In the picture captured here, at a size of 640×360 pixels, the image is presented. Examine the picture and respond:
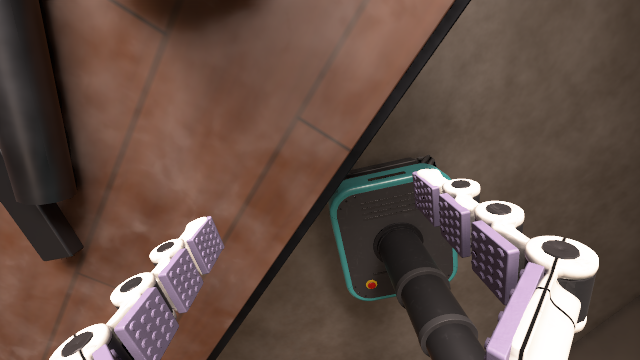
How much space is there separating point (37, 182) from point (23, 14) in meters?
0.102

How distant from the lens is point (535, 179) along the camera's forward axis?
1.186 m

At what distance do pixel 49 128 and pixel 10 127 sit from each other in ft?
0.054

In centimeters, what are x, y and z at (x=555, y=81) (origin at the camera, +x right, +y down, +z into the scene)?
(95.2, -39.8, 103.1)

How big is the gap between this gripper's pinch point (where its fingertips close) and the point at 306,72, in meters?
0.099

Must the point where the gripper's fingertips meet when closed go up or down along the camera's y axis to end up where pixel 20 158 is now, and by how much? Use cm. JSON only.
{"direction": "up", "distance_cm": 3.2}

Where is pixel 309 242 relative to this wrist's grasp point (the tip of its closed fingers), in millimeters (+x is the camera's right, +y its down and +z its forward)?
(-49, 294, 1124)

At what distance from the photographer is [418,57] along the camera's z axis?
21.0 centimetres

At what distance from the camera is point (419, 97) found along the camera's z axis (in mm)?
1037

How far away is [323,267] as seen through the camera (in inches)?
52.41

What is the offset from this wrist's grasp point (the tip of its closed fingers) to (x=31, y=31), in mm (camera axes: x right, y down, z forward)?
(-166, -105, 2)

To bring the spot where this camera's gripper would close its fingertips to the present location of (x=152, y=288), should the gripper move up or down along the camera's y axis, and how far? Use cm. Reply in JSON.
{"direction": "down", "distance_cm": 2.3}

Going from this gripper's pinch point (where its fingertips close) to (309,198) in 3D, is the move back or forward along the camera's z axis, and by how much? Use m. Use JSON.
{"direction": "forward", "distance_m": 0.067}

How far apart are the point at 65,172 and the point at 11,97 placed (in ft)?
0.177

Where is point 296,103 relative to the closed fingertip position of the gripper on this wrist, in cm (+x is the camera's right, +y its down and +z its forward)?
(-1.4, -7.4, 3.8)

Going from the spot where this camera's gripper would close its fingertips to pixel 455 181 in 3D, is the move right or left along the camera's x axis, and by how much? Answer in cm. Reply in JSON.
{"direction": "right", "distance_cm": 6.6}

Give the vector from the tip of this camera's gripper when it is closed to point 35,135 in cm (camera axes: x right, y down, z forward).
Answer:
(-17.9, -4.7, 1.5)

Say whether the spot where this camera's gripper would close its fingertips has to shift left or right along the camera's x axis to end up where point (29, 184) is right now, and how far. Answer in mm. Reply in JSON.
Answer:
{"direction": "left", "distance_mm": 191}

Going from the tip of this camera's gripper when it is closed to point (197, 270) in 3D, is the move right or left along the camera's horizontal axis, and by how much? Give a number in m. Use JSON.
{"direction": "left", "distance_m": 0.056}

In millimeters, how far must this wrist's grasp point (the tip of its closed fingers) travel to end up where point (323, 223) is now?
1104
